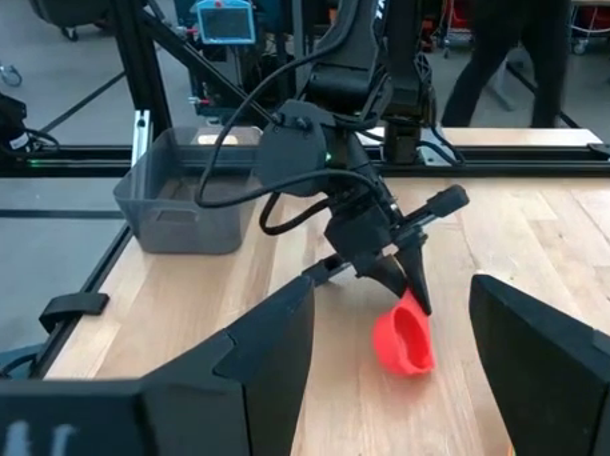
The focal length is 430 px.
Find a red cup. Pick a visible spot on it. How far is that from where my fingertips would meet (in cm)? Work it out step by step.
Where the fingertips would meet: pixel (390, 291), depth ≈ 10.9 cm
Red cup: pixel (402, 328), depth ≈ 38.6 cm
Forward = object depth - fingertip depth = 38.6 - 10.9 = 27.7 cm
Right of the fingertips ≈ 3.7 cm
Down from the fingertips ≈ 8.1 cm
Distance = sqrt(forward^2 + right^2 + down^2) = sqrt(27.7^2 + 3.7^2 + 8.1^2) = 29.1 cm
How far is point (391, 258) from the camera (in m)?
0.423
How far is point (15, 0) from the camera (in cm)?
392.2
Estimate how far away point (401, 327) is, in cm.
38.6
